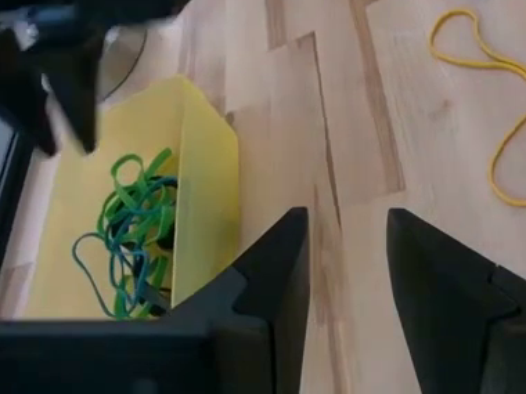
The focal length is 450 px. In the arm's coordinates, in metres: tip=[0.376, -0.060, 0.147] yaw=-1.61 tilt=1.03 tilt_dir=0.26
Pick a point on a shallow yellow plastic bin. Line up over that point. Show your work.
Shallow yellow plastic bin: at (168, 116)
Spot straight below the gripper: (464, 340)
Offset right in the image: about -0.176 m
Offset up in the image: about 0.166 m
Image right, in the arm's axes = (cos(yaw), sin(yaw)) = (cos(-1.61), sin(-1.61)) = (-0.039, -0.999)
Image up, in the arm's axes = (-sin(yaw), cos(yaw)) = (0.999, -0.039)
Move = offset right * image right + offset up * image up = -0.176 * (-0.039, -0.999) + 0.166 * (0.999, -0.039) = (0.173, 0.169) m
Goal = tip + move = (0.376, -0.060) + (0.173, 0.169) = (0.549, 0.109) m
Distance to move = sqrt(0.173^2 + 0.169^2) = 0.242 m
Already lined up (within 0.02 m)? 0.242 >= 0.02, so no
